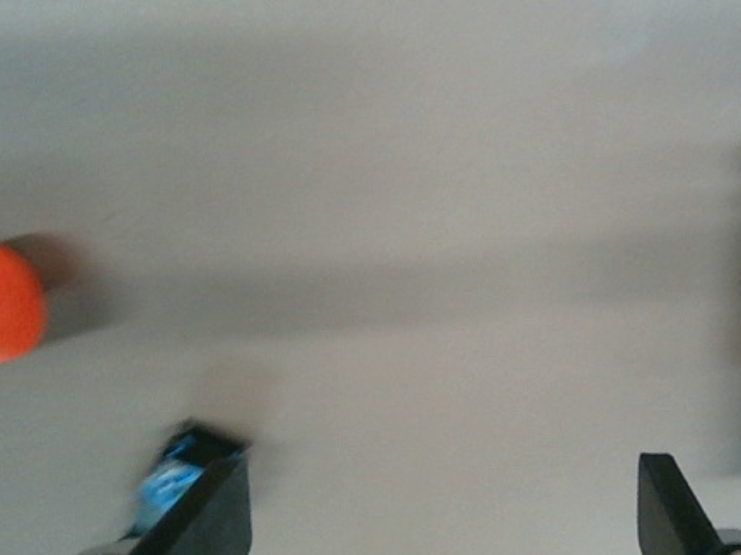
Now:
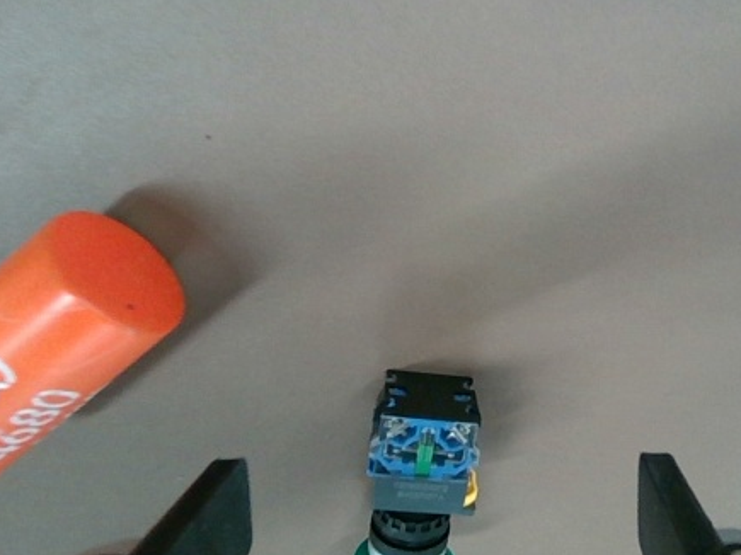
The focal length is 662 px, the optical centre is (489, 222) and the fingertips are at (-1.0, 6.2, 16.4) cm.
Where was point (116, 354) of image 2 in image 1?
out of view
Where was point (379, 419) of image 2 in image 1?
[164, 458]
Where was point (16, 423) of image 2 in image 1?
out of view
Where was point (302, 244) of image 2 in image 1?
[153, 310]
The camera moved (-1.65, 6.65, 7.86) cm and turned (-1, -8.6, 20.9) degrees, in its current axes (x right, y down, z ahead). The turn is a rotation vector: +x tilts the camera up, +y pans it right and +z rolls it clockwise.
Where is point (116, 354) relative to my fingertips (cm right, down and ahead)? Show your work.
Match in image 1: out of view, so can't triangulate
Estimated depth ≈ 18.7 cm
Right of the camera = (x - centre x) * depth / focal length = (116 - 489) * 18.7 / 662 = -10.5 cm
Down from the camera = (y - centre y) * depth / focal length = (354 - 222) * 18.7 / 662 = 3.7 cm
From the fingertips = (right, down, depth) - fingertips = (-10.5, 3.7, 18.7) - (-1.0, 6.2, 16.4) = (-9.5, -2.5, 2.3) cm
Would closing now pinch that exact spot? no
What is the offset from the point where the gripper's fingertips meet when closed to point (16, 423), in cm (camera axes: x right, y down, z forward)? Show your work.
Match in image 1: out of view, so can't triangulate
Estimated depth ≈ 18.8 cm
Right of the camera ≈ -13.6 cm
Down from the camera ≈ 5.8 cm
From the fingertips = (right, down, depth) - fingertips = (-13.6, 5.8, 18.8) - (-1.0, 6.2, 16.4) = (-12.6, -0.4, 2.4) cm
Would closing now pinch that exact spot? no
